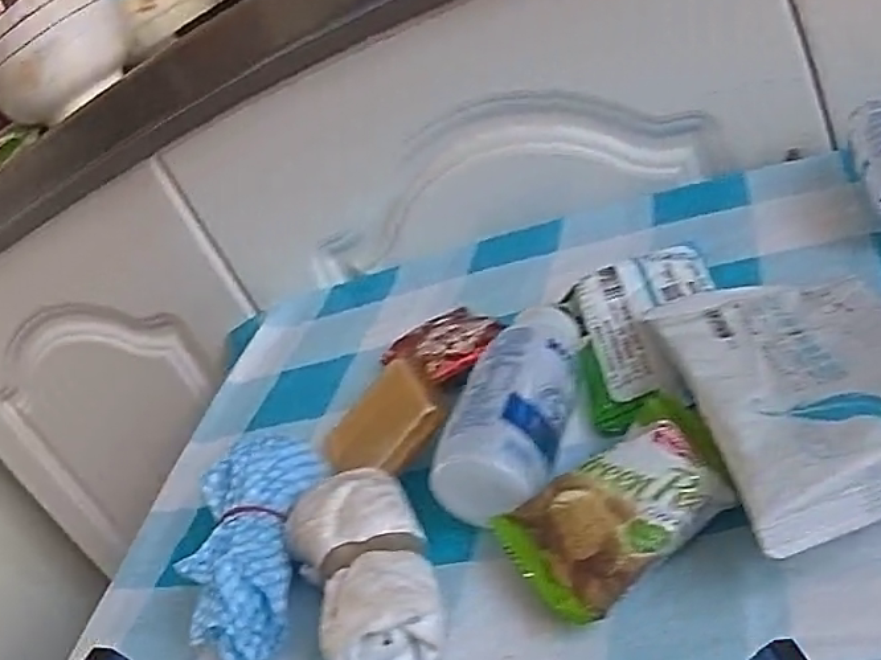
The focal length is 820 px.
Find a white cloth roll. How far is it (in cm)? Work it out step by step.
Location: (373, 578)
Edges: (322, 597), (431, 563)
Size in pixels = sqrt((431 - 322)**2 + (597 - 563)**2) = 114 px
True size ~ 3.9 cm
Distance = focal length * true size / size in pixels = 820 * 3.9 / 114 = 28.1 cm
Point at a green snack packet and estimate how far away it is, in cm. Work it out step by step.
Location: (610, 524)
Edges: (529, 584), (711, 447)
Size in pixels = sqrt((711 - 529)**2 + (584 - 447)**2) = 228 px
True size ~ 7.4 cm
Distance = focal length * true size / size in pixels = 820 * 7.4 / 228 = 26.6 cm
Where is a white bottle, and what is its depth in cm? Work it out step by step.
Location: (509, 413)
Edges: (464, 391), (560, 439)
Size in pixels = sqrt((560 - 464)**2 + (439 - 391)**2) = 107 px
True size ~ 3.9 cm
Distance = focal length * true size / size in pixels = 820 * 3.9 / 107 = 29.9 cm
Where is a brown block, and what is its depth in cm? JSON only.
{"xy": [388, 421], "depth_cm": 34.8}
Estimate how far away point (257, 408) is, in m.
0.464
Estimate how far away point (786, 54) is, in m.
0.393
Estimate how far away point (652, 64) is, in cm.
41.6
